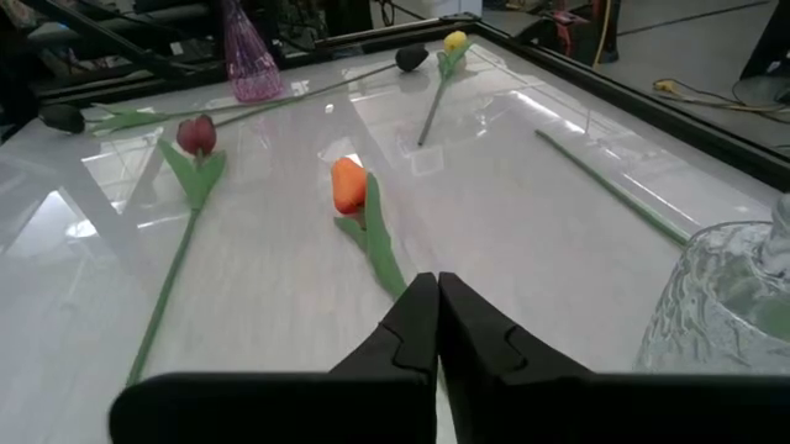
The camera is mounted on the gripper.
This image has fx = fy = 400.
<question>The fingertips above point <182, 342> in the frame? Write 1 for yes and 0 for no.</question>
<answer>1</answer>
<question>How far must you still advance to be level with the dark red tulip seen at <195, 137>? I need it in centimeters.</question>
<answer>about 33.6 cm</answer>
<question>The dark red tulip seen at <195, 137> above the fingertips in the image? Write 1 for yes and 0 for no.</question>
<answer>1</answer>
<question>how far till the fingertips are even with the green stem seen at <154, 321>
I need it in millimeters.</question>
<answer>about 118 mm</answer>
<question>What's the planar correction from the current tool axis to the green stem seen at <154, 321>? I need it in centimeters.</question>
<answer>left by 16.7 cm / down by 9.2 cm</answer>
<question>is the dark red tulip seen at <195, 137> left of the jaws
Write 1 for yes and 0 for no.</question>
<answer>1</answer>
